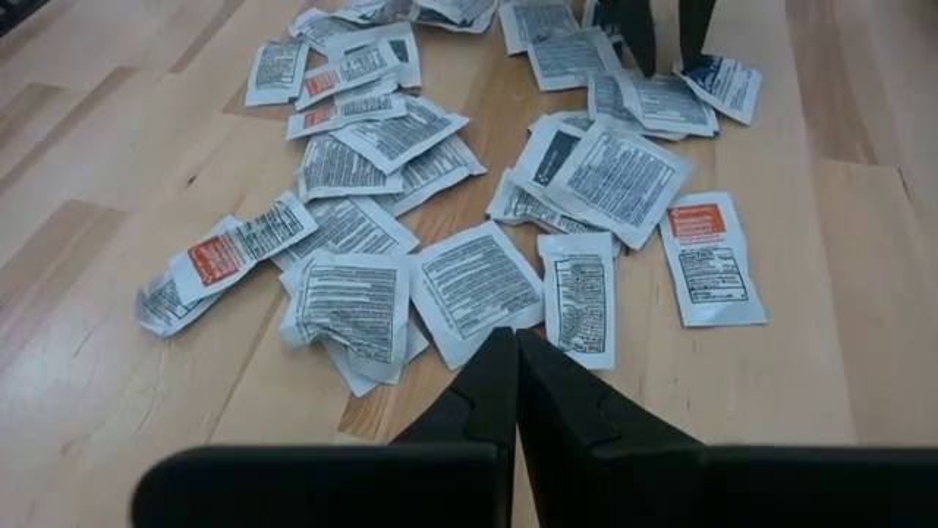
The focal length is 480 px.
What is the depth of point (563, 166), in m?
0.215
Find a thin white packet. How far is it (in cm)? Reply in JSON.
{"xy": [575, 254], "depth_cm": 20.0}
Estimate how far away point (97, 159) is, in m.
0.247
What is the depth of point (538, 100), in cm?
25.8
